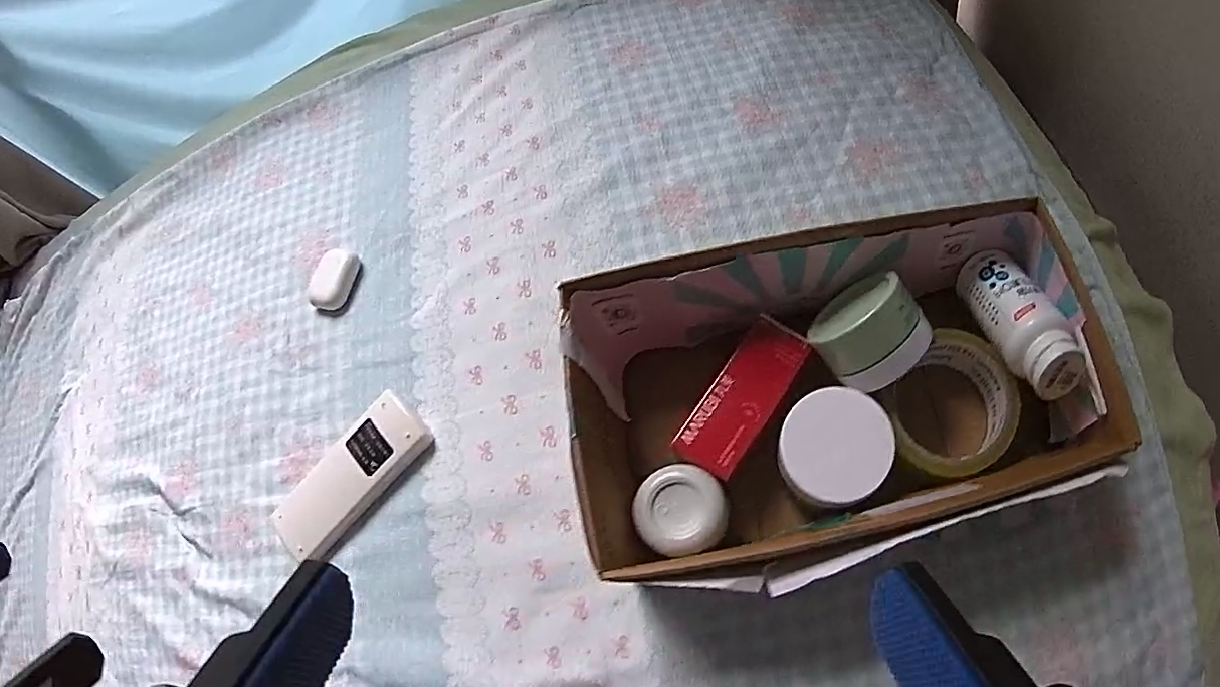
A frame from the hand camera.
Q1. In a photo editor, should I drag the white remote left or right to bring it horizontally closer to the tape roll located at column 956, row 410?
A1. Right

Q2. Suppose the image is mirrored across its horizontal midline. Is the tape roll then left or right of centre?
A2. Right

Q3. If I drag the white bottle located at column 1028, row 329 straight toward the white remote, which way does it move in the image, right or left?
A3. Left

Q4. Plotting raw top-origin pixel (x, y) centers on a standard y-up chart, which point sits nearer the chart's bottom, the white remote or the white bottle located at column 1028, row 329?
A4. The white bottle

